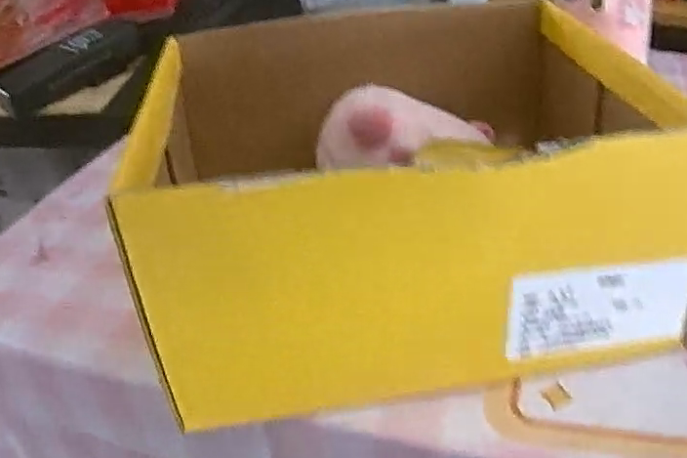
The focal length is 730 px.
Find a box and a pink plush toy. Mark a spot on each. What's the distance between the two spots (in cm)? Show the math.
Box: pixel (286, 290), depth ≈ 26.2 cm
Pink plush toy: pixel (373, 127), depth ≈ 37.6 cm
Offset across the image ≈ 9.2 cm
Depth offset = 37.6 - 26.2 = 11.4 cm
Total distance = sqrt(offset across the image^2 + depth offset^2) = sqrt(9.2^2 + 11.4^2) = 14.6 cm
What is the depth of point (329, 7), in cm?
84.2
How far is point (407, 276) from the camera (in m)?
0.270
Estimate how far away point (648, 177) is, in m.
0.266
